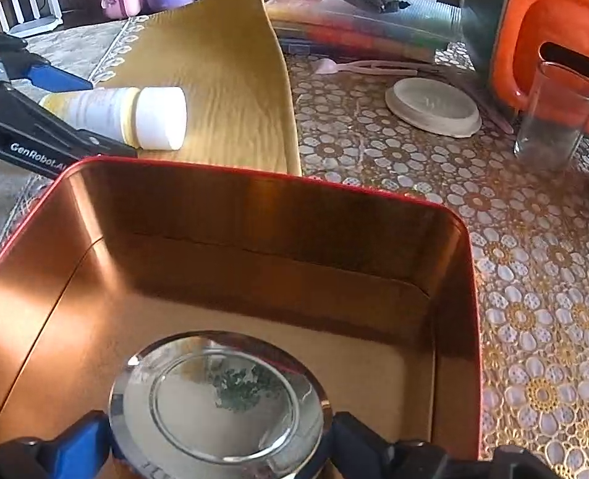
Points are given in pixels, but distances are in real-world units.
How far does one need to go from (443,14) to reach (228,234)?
0.37 metres

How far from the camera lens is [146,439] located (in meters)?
0.11

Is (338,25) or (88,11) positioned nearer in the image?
(338,25)

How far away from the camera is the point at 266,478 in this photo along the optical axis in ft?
0.35

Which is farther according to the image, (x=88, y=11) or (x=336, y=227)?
(x=88, y=11)

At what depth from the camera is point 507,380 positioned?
0.21 m

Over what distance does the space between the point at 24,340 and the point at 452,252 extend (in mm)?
193

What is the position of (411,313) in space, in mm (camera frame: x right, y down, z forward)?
(56, 34, 214)

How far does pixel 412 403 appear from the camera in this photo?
187 mm

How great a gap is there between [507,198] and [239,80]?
24.2 centimetres

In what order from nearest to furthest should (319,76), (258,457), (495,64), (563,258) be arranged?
(258,457)
(563,258)
(495,64)
(319,76)

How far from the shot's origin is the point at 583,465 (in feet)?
0.57

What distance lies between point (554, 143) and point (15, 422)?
15.73 inches

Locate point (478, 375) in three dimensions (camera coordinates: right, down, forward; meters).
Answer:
(0.060, 0.041, 0.135)

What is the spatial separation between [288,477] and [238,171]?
0.13 meters

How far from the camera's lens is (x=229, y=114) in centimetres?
35.2

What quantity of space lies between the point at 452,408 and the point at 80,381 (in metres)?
0.16

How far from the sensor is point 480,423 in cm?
12.2

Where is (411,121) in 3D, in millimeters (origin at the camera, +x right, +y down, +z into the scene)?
(96, -97, 359)

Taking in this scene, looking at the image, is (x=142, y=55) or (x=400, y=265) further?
(x=142, y=55)

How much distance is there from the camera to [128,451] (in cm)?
10.3

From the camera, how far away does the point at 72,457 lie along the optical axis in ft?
0.30

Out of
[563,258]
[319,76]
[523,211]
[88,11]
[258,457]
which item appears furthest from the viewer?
[88,11]
